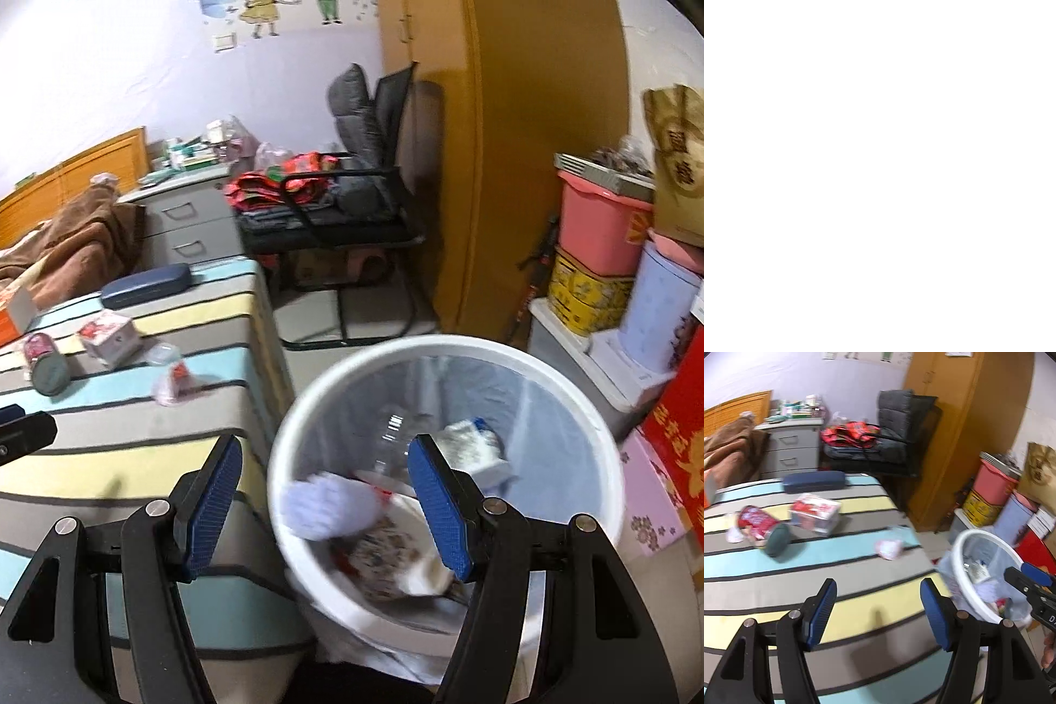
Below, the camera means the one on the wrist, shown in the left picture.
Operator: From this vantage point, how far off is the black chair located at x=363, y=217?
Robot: 79.9 centimeters
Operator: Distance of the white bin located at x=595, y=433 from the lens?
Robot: 18.9 centimeters
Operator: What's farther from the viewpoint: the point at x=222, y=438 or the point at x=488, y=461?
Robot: the point at x=488, y=461
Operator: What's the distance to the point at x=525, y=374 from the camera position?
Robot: 25.2 centimeters
